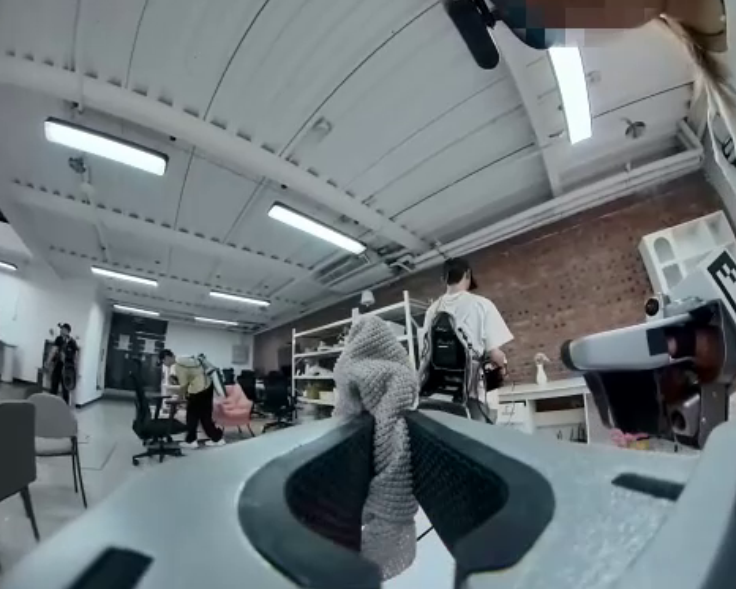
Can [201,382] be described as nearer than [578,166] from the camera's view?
No

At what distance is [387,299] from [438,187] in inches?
85.16

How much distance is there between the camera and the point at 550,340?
2.236 m

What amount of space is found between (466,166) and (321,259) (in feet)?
9.081

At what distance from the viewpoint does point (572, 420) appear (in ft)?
5.540

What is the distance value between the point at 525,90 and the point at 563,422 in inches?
115.14

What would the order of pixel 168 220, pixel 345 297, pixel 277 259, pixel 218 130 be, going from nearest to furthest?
1. pixel 218 130
2. pixel 168 220
3. pixel 277 259
4. pixel 345 297

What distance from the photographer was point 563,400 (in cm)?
185.3

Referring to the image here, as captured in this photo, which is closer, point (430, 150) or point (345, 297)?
point (430, 150)

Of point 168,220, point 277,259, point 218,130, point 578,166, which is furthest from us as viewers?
point 277,259

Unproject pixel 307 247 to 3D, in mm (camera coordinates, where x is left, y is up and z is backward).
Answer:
(959, 744, -3685)

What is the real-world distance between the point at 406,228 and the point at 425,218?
0.316 metres

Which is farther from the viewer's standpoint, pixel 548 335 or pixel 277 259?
pixel 277 259

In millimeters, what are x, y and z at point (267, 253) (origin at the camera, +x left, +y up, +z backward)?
(1676, 682, -3835)

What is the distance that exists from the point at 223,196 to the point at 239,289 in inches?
120.90

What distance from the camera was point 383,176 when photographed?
2.350 m

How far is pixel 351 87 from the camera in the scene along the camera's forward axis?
1.449 m

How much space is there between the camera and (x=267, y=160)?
76.47 inches

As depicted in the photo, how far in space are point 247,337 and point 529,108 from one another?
6783mm

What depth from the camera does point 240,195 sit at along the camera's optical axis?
249.4cm

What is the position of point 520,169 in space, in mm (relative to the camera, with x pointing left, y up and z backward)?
(-1632, 1369, -2122)

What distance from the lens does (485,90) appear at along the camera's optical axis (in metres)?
1.385

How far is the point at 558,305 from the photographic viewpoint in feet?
7.333
